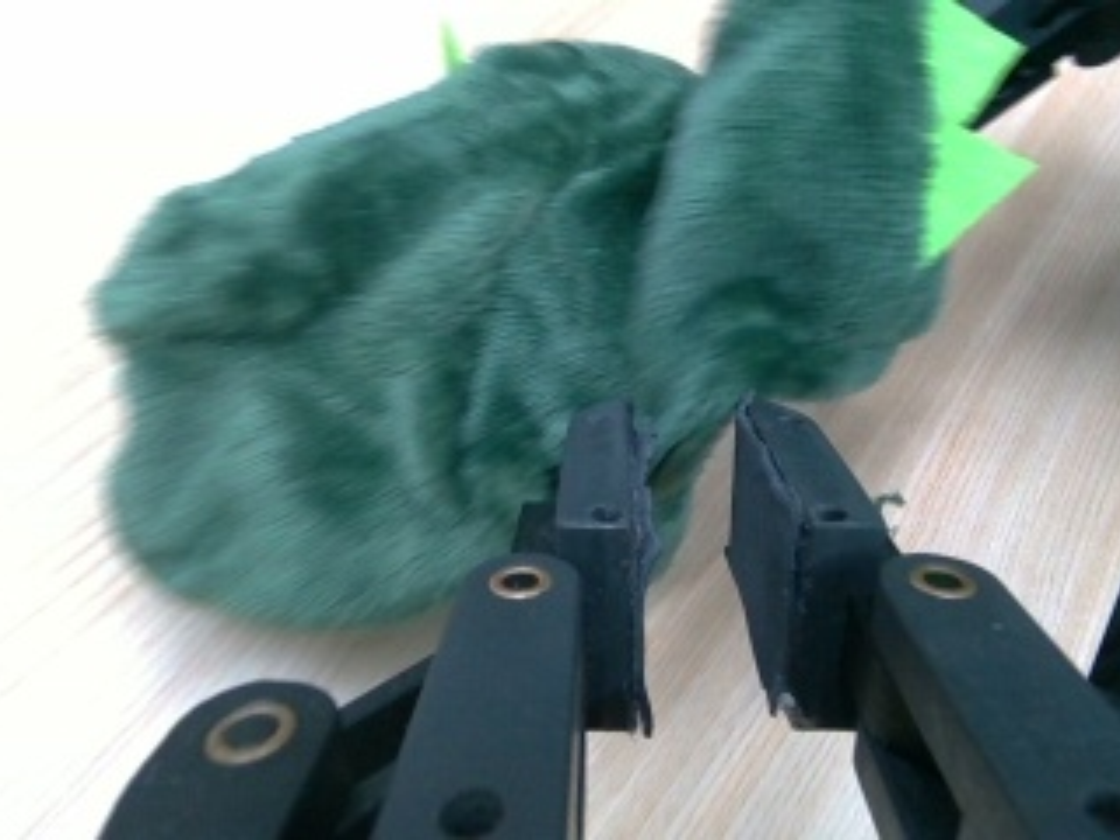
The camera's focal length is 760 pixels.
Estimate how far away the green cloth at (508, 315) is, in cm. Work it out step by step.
Physical size ≈ 16.3 cm
Endpoints: (131, 419), (921, 203)
Size in pixels = √((921 - 131)² + (419 - 203)²) = 819 px
Distance from the camera = focal length × physical size / size in pixels = 760 × 16.3 / 819 = 15.1 cm
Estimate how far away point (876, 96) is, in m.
0.126
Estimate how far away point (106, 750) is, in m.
0.152
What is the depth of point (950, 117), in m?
0.124
